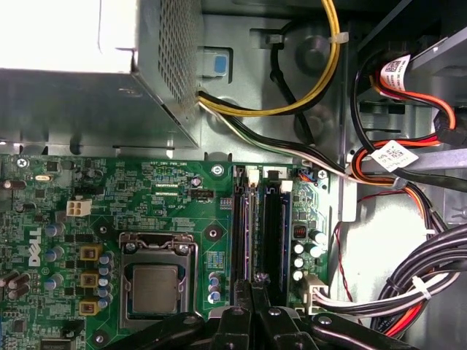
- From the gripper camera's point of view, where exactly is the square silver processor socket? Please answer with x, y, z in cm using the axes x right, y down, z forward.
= (-5.2, 7.3, 19.2)
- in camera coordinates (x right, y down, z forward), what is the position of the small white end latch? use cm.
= (1.3, -0.2, 19.2)
